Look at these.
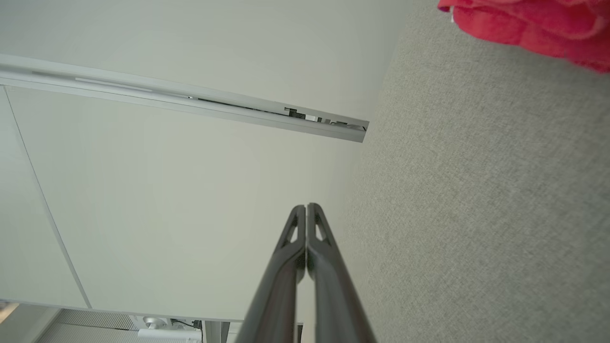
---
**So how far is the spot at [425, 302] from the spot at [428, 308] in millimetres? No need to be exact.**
about 5 millimetres

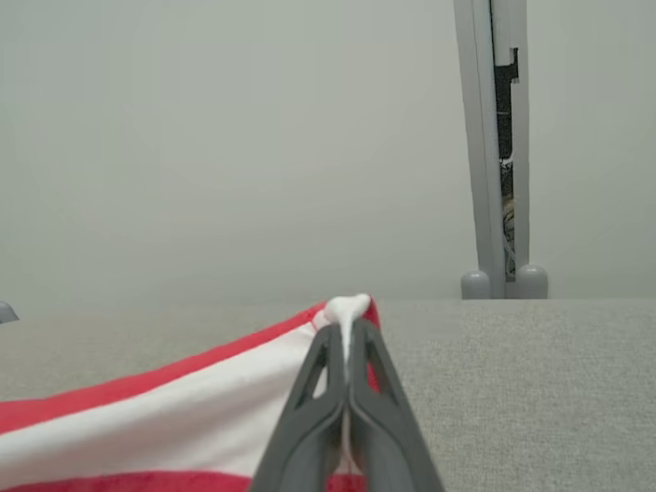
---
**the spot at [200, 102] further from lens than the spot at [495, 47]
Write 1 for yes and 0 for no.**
1

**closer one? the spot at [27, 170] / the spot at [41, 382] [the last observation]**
the spot at [41, 382]

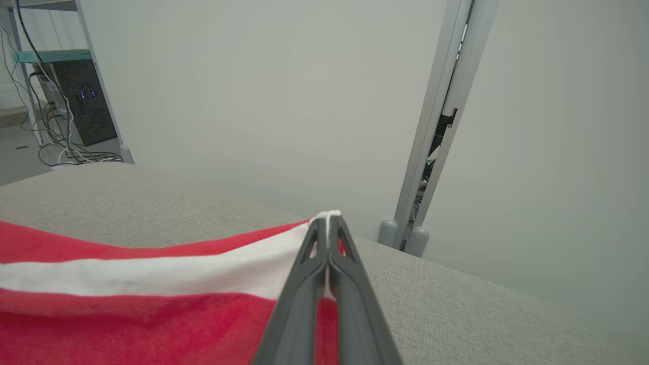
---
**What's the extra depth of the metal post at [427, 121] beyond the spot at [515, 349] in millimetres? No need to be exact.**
about 262 millimetres

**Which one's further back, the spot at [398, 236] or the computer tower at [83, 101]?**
the computer tower at [83, 101]

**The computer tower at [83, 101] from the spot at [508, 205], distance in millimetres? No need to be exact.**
about 1883 millimetres

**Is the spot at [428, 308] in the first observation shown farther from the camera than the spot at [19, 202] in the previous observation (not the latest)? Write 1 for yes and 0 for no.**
0

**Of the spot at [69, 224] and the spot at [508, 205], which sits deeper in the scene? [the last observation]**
the spot at [508, 205]

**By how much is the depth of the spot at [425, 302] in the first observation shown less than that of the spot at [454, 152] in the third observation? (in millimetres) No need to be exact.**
290 millimetres

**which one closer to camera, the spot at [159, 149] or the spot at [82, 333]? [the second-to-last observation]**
the spot at [82, 333]

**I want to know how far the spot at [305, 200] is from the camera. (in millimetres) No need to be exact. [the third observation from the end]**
about 774 millimetres

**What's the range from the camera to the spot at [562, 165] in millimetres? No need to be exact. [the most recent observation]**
about 414 millimetres

